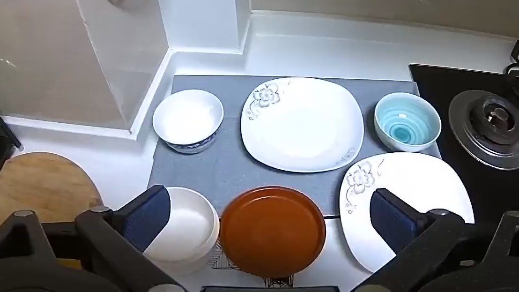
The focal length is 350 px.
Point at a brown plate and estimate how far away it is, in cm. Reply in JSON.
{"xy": [272, 229], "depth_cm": 47.8}
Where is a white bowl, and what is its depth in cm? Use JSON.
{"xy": [186, 119], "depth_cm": 55.5}
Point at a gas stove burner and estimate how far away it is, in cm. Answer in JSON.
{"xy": [488, 126], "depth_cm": 56.0}
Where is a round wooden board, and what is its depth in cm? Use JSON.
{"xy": [46, 183], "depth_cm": 50.8}
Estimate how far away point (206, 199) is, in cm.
47.3
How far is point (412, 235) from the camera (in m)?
0.099
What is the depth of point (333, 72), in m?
0.714
